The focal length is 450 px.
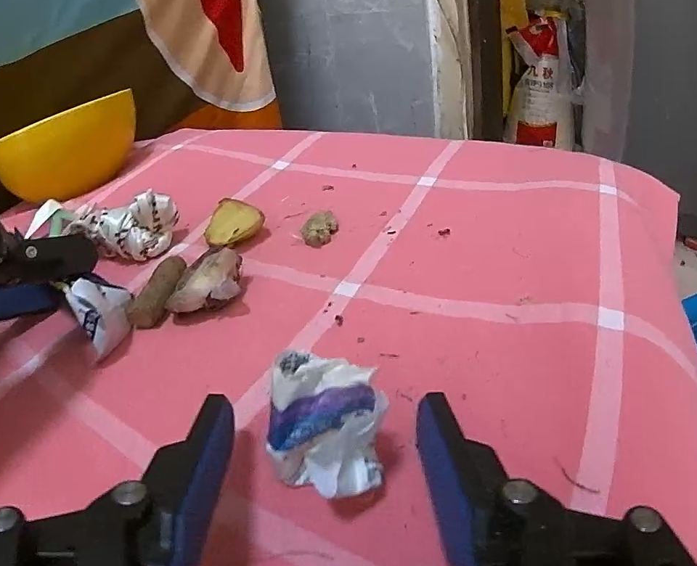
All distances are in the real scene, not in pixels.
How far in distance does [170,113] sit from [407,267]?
0.396 meters

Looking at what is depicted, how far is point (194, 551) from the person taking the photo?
0.069 meters

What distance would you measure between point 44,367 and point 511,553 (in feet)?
0.603

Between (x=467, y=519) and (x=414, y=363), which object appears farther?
(x=414, y=363)

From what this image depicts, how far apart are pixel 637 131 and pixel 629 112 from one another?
51 mm

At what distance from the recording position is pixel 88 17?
0.311 metres

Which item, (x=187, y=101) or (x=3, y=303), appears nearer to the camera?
(x=3, y=303)

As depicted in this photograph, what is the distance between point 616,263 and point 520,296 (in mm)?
43

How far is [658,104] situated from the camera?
29.51 inches

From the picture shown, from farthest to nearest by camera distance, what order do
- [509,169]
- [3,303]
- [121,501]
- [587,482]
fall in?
[509,169]
[3,303]
[587,482]
[121,501]

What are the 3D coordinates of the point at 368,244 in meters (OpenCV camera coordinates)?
(0.009, -0.018, 0.207)

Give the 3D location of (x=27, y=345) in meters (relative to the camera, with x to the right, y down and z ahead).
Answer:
(-0.150, 0.029, 0.168)

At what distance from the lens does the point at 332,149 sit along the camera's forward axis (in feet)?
0.997

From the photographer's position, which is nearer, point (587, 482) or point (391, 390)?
point (587, 482)

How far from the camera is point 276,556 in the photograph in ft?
0.305

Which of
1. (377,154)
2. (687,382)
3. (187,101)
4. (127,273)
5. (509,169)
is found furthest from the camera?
(187,101)

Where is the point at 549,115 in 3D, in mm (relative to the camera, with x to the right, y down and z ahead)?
(684, -564, 1321)

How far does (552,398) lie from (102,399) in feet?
0.495

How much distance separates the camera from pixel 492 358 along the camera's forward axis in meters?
0.135

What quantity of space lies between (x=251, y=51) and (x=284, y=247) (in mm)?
412

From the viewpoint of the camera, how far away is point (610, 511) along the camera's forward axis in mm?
84

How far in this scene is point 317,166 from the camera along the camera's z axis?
0.285m

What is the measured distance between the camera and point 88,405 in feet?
0.457
